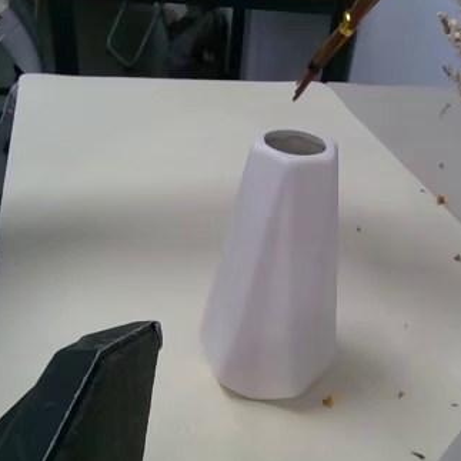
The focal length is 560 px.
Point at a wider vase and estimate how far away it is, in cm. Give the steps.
Position in the image: (267, 334)
Endpoints: (267, 399), (272, 132)
Size in the image = sqrt((272 - 267)^2 + (399 - 132)^2) = 267 px
Actual size: about 14.6 cm
Distance from the camera = focal length * actual size / size in the image = 560 * 14.6 / 267 = 30.6 cm
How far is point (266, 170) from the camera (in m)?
0.261
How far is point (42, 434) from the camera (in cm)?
6.2
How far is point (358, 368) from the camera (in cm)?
37.0
